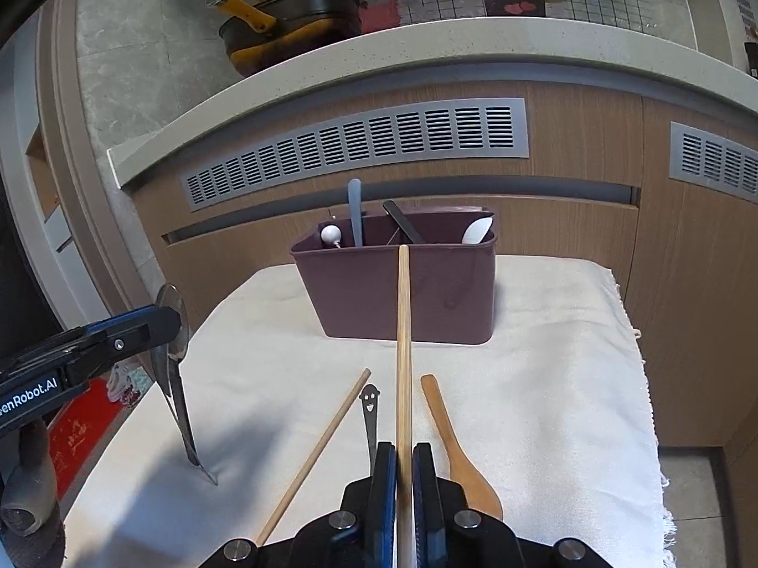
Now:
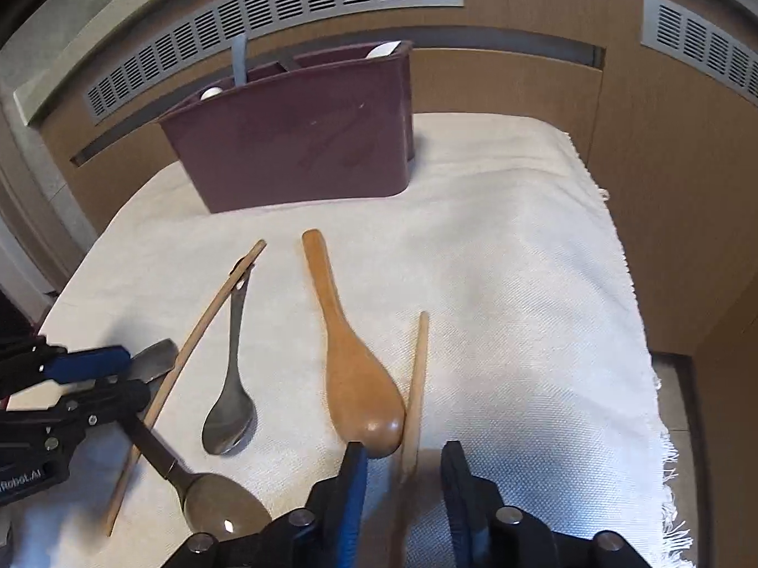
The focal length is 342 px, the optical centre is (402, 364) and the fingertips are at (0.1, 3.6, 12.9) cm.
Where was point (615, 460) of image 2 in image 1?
[630, 535]
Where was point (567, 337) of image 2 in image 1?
[603, 457]
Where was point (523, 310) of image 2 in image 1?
[576, 441]
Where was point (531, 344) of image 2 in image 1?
[581, 464]
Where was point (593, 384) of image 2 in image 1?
[619, 486]
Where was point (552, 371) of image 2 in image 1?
[592, 480]
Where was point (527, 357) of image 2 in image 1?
[578, 471]
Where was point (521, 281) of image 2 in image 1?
[575, 421]
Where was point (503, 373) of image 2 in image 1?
[561, 482]
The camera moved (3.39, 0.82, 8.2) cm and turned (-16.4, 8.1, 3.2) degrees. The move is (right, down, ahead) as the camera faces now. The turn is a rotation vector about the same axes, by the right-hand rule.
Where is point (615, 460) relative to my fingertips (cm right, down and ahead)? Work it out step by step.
Same point in image 1: (630, 535)
Lens distortion: too large to triangulate
Depth ≈ 11.0 cm
Right of the camera ≈ 8.3 cm
Down from the camera ≈ 3.8 cm
From the fingertips = (right, down, depth) - fingertips = (8.3, 3.8, 11.0) - (0.1, 3.6, 12.9) = (8.2, 0.2, -1.9) cm
Is that point where the fingertips would close? no
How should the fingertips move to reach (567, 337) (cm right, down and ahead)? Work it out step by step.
Same point in image 1: (603, 457)
Lens distortion: too large to triangulate
Depth ≈ 13.7 cm
Right of the camera ≈ 7.2 cm
Down from the camera ≈ -1.2 cm
From the fingertips = (right, down, depth) - fingertips = (7.2, -1.2, 13.7) - (0.1, 3.6, 12.9) = (7.1, -4.8, 0.8) cm
Is that point where the fingertips would close? no
